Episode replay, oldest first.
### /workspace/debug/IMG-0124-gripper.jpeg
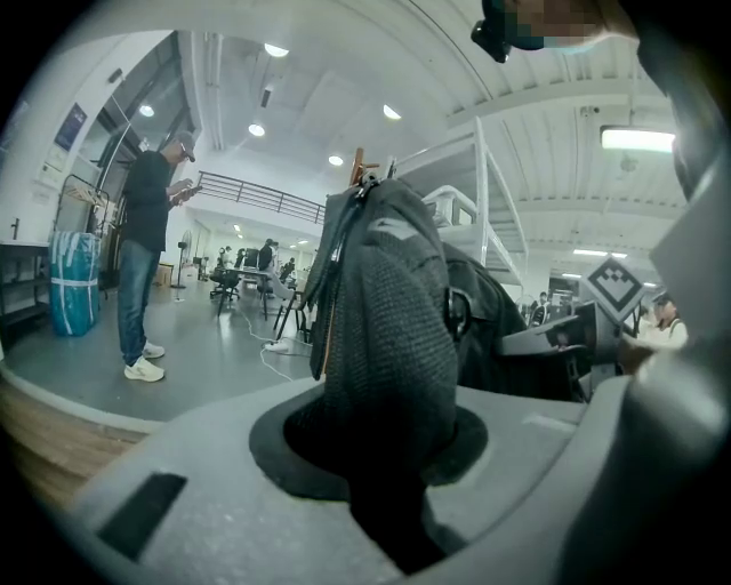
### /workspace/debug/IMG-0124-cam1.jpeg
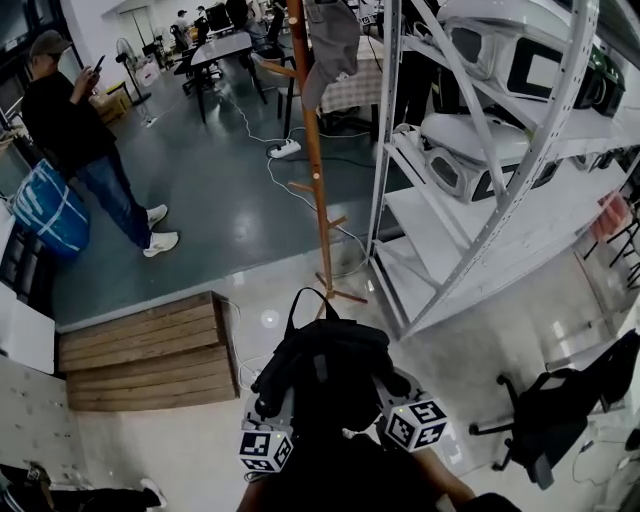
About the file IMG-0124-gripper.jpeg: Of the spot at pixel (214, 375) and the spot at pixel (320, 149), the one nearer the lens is the spot at pixel (214, 375).
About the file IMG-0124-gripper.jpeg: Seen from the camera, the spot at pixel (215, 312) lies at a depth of 7 feet.
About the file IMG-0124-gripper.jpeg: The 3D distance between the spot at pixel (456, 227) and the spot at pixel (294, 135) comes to 20 feet.
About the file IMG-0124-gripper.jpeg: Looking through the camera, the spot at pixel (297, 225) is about 18 feet away.
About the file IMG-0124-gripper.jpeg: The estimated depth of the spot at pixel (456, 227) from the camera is 2 feet.
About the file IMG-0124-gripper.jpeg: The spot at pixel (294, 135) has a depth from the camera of 13 feet.
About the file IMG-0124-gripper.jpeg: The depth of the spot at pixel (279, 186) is 16 feet.
